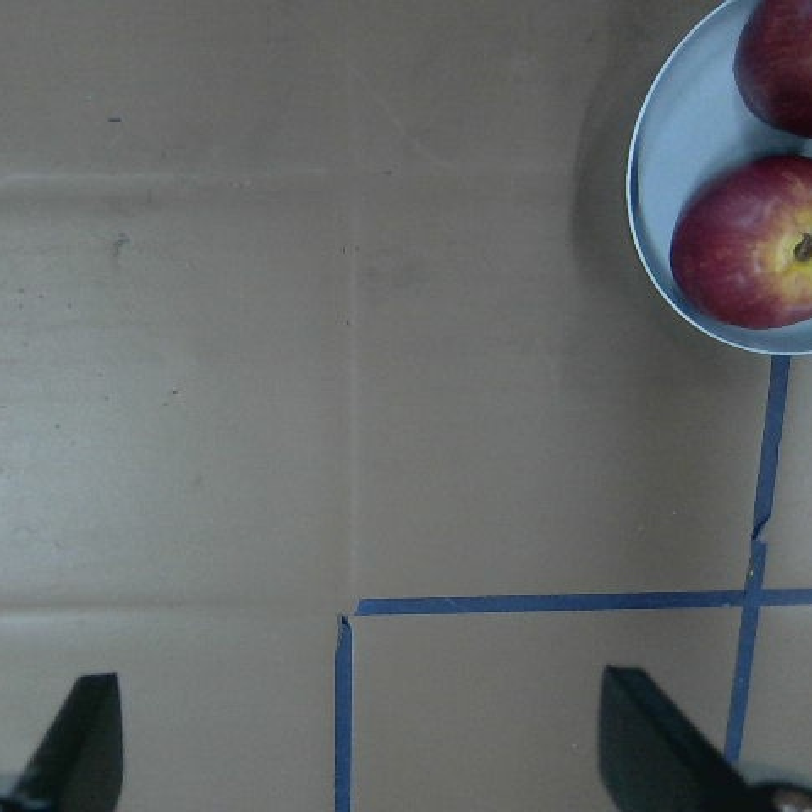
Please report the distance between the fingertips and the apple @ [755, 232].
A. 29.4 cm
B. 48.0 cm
A
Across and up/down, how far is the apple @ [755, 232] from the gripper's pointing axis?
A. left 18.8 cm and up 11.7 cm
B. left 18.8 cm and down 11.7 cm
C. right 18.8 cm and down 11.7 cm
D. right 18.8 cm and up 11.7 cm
D
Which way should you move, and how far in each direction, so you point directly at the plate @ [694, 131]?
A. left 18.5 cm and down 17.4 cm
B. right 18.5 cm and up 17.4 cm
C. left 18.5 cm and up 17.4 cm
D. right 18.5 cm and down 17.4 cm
B
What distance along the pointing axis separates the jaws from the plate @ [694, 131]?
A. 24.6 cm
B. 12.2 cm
A
